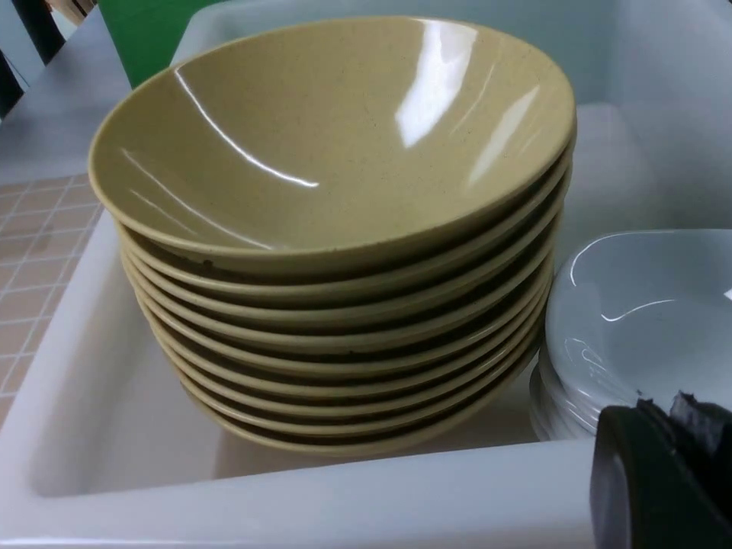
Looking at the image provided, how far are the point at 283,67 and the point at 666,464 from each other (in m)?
0.355

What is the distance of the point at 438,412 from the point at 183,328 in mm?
119

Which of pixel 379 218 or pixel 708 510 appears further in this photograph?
pixel 379 218

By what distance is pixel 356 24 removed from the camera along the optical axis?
0.407 m

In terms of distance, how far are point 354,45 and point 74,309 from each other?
0.214 m

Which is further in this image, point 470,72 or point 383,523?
point 470,72

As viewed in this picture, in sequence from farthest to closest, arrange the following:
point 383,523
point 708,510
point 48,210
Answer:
1. point 48,210
2. point 383,523
3. point 708,510

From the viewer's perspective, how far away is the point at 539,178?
0.273m

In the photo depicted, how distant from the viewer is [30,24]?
43.19 inches

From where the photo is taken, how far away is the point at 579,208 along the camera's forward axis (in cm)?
55.1

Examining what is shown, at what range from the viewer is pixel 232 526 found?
237 millimetres

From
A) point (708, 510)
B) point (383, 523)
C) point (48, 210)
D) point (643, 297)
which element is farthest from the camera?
point (48, 210)

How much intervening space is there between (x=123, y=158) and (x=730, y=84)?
356 mm

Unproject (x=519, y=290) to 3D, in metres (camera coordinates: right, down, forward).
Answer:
(0.070, 0.007, 0.310)

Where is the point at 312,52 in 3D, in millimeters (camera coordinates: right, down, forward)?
(-31, -130, 407)

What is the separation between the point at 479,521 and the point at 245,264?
0.396ft

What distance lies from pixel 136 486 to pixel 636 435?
0.294 meters

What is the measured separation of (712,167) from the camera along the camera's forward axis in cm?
45.3

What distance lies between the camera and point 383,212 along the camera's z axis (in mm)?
391

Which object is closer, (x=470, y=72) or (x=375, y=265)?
(x=375, y=265)

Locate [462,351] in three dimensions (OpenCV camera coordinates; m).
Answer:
(0.043, 0.034, 0.306)

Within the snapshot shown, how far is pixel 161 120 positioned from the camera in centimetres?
36.5

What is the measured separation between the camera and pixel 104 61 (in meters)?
0.997
